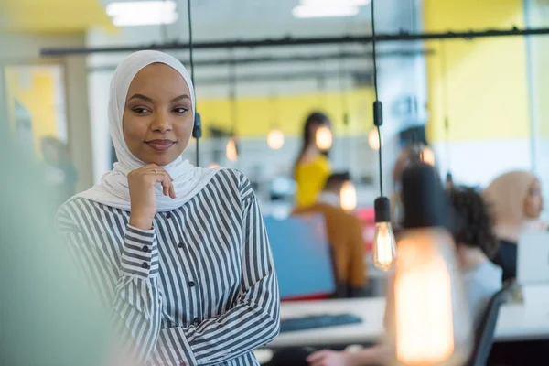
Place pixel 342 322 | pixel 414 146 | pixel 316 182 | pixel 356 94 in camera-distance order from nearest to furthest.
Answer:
1. pixel 342 322
2. pixel 414 146
3. pixel 316 182
4. pixel 356 94

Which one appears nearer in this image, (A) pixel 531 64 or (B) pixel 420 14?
(A) pixel 531 64

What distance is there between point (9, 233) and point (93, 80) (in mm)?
10811

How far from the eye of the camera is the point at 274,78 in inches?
468

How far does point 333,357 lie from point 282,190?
11783mm

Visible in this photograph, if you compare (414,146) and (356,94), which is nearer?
(414,146)

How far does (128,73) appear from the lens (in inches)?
58.0

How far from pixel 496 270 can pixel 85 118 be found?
815cm

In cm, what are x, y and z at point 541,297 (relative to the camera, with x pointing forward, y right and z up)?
(377, 130, -56)

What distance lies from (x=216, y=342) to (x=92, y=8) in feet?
26.8

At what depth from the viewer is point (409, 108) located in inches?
358

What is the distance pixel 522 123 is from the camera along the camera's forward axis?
864cm

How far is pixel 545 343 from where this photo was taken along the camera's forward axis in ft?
12.6

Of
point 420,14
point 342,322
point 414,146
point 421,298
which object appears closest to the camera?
point 421,298

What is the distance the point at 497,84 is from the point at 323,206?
4.35 metres

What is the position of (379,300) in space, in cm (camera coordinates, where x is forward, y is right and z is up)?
(402, 54, -61)

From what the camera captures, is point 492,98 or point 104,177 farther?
point 492,98

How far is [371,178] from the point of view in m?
14.4

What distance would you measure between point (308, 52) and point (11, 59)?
46.0 feet

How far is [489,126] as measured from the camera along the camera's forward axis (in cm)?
881

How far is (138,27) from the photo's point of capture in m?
10.9

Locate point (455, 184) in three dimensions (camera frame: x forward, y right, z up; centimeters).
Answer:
(382, 89, -1)

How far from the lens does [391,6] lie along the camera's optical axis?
33.3 feet
